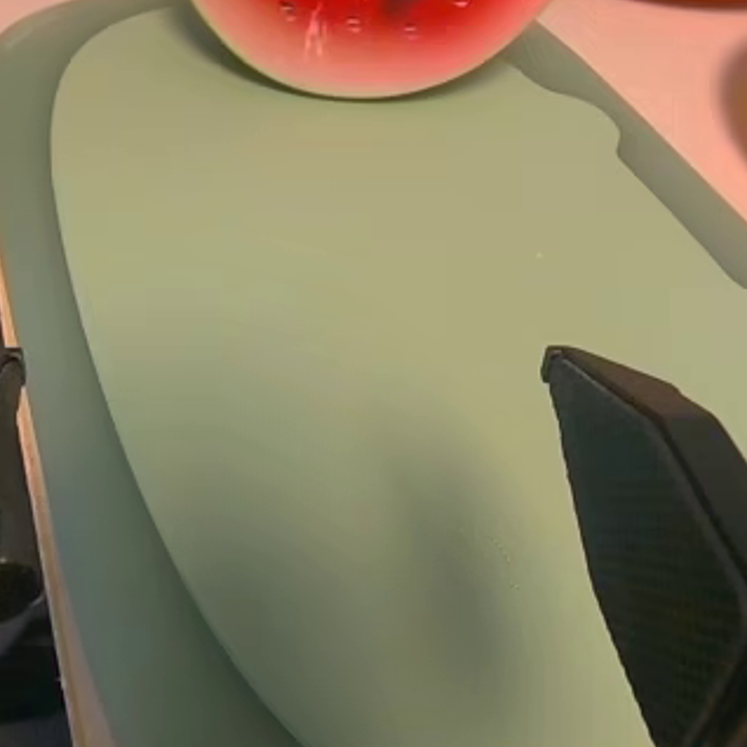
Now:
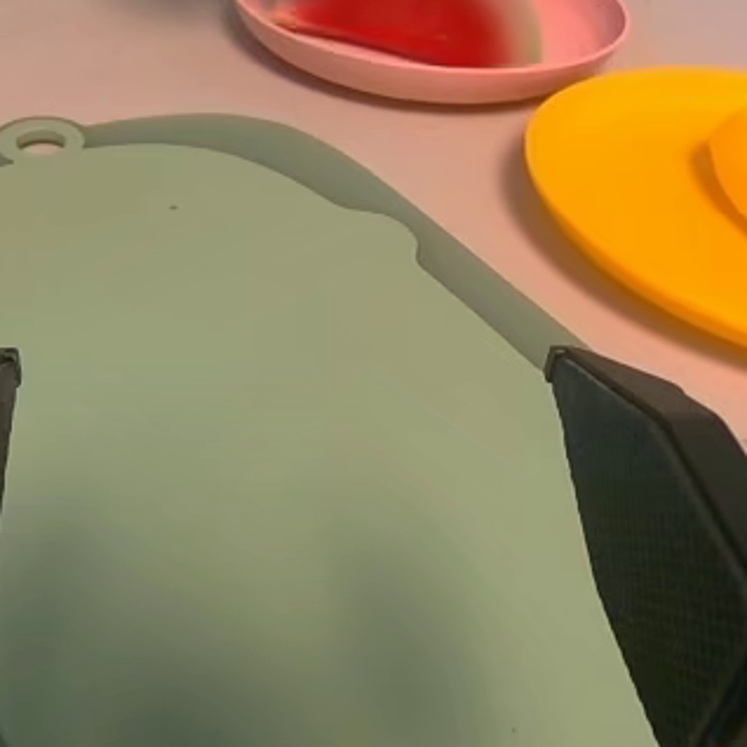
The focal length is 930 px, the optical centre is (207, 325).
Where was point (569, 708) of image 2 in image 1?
hidden
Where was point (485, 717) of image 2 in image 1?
hidden
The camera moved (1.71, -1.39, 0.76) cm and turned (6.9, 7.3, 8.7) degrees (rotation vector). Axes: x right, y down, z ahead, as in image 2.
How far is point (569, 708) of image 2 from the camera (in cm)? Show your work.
Match in image 1: hidden, so can't triangulate
Depth ≈ 19.2 cm
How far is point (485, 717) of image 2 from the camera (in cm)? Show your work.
Match in image 1: hidden, so can't triangulate
Depth ≈ 19.0 cm
